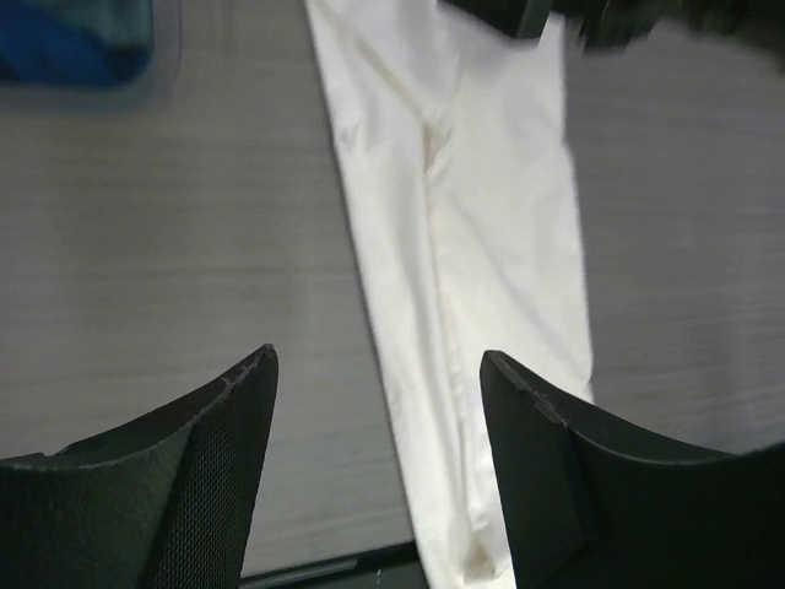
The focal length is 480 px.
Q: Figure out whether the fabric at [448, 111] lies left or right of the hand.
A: right
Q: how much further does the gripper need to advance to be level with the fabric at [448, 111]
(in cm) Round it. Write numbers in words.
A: twenty-nine centimetres
